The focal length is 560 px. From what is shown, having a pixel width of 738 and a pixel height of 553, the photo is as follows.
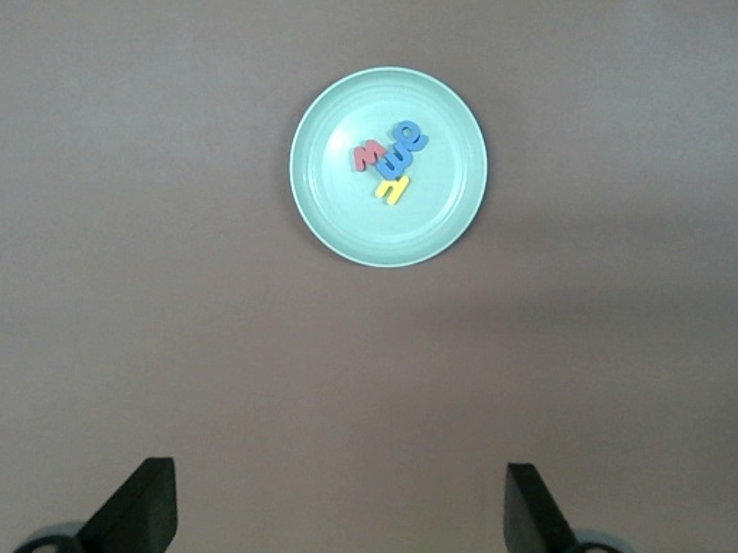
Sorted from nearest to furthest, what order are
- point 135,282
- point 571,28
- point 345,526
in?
point 571,28, point 135,282, point 345,526

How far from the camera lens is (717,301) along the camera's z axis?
0.622 meters

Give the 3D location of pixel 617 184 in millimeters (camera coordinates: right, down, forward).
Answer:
(267, -99, 595)

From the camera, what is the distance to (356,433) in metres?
0.654

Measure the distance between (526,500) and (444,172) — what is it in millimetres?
487

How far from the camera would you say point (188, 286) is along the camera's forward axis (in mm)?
617

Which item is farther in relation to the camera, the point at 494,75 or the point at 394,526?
the point at 394,526

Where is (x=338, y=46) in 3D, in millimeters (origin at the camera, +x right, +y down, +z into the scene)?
(-31, -232, 566)

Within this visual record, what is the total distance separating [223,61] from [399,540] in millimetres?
585

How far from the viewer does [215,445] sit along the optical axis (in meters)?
0.656

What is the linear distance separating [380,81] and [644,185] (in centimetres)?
30.3

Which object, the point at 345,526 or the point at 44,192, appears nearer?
the point at 44,192

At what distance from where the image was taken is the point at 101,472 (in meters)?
0.663

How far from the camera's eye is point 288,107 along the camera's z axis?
0.578 m

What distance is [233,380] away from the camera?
25.19 inches

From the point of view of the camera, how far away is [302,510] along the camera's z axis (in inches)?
26.55

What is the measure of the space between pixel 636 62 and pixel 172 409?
24.83 inches

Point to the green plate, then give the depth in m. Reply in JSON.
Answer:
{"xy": [344, 210], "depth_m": 0.594}
